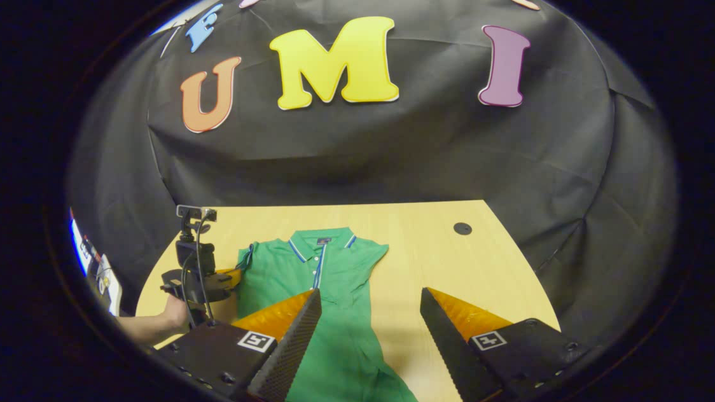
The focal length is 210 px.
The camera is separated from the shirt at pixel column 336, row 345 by 0.28 meters.
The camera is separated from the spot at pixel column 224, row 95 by 0.49 meters.
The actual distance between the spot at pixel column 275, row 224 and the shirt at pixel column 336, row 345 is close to 0.44 meters.
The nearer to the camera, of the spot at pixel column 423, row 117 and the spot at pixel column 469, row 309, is the spot at pixel column 469, row 309.
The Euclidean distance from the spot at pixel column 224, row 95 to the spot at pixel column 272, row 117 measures 0.24 meters.
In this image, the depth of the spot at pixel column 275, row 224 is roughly 0.60 meters.
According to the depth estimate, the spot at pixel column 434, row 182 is 0.63 meters from the camera.
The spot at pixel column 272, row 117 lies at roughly 0.54 meters from the camera.
